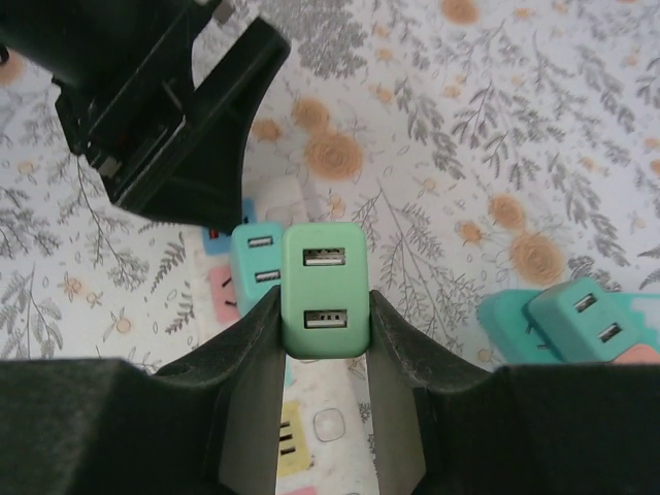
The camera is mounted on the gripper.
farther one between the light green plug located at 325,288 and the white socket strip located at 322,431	the white socket strip
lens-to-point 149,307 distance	256 mm
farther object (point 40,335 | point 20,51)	point 40,335
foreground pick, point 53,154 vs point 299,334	point 299,334
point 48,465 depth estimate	31 mm
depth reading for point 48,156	286 mm
